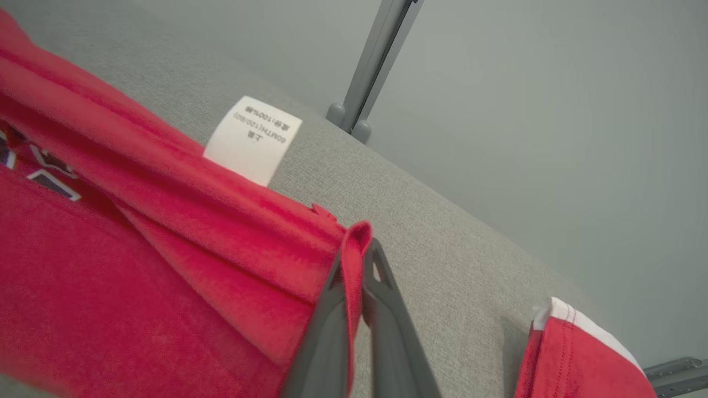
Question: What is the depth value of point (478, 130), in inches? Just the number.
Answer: 19.9

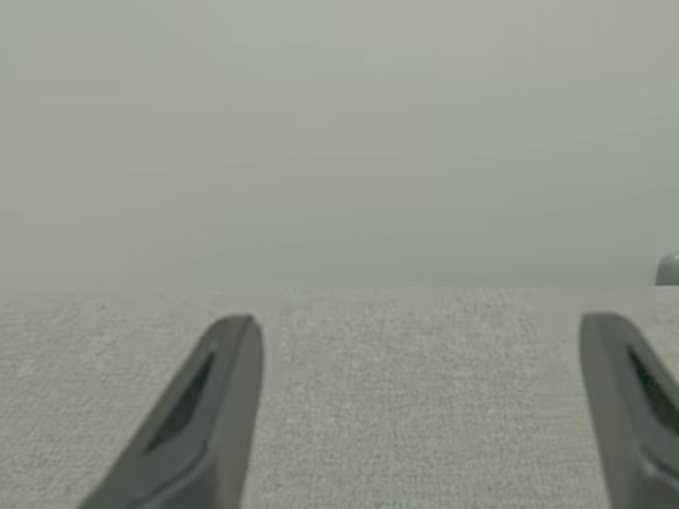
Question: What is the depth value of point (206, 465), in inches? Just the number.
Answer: 3.2

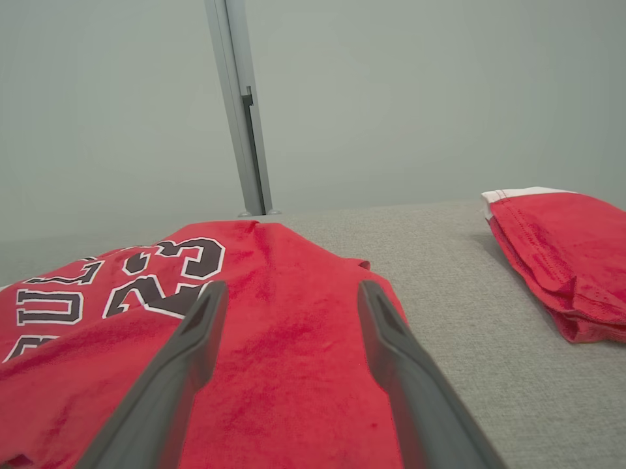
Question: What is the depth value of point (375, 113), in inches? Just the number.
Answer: 25.6

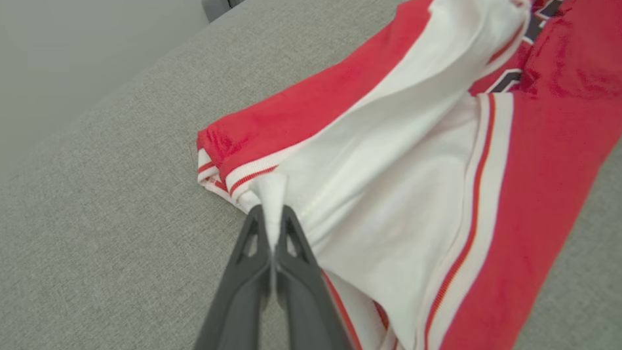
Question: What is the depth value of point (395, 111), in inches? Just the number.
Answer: 6.6

